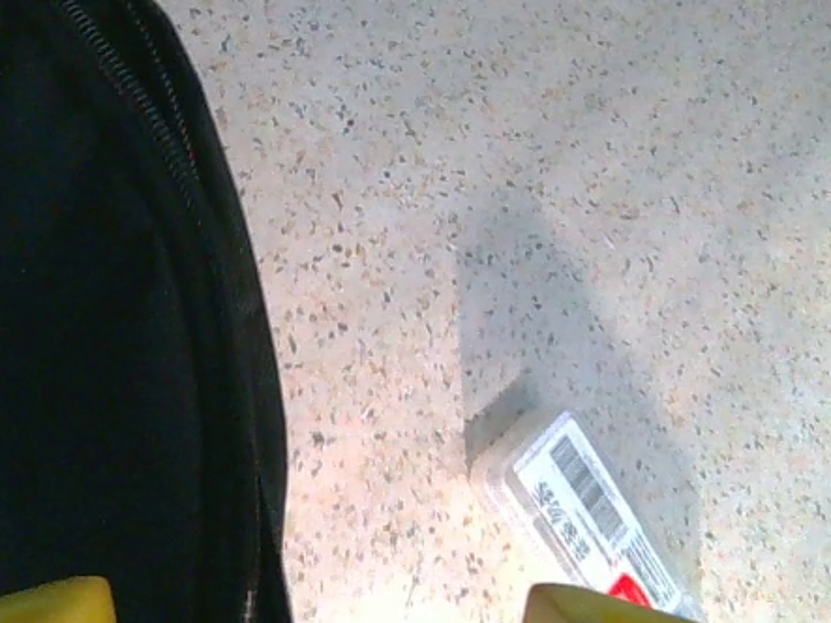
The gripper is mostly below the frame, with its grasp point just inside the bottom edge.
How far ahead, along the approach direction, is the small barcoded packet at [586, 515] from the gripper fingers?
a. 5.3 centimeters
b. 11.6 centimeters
b.
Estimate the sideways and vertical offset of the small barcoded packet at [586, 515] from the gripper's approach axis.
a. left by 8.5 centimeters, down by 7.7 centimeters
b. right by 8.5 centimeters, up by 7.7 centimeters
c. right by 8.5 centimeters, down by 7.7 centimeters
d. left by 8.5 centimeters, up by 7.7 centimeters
c.
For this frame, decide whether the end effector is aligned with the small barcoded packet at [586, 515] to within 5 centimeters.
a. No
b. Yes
a.
